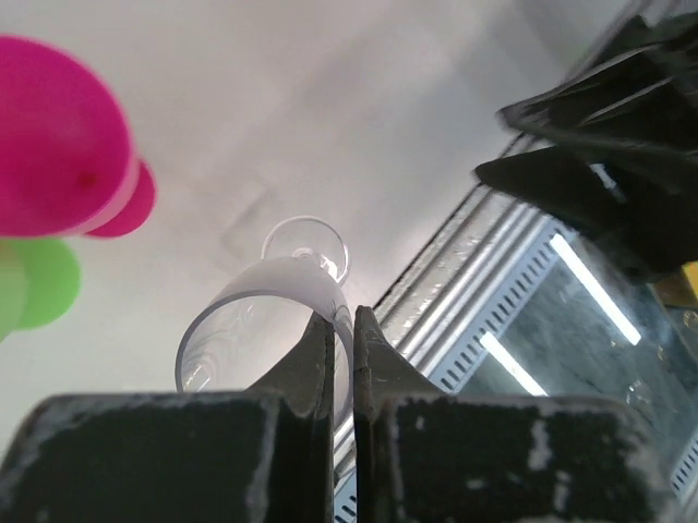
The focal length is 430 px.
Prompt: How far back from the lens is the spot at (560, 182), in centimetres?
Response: 25.9

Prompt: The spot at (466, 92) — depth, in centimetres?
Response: 43.3

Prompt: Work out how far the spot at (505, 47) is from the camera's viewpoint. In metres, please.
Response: 0.448

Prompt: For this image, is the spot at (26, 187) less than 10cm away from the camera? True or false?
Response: False.

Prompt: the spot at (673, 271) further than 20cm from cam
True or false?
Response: True.

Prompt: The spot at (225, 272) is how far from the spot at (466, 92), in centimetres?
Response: 29.9

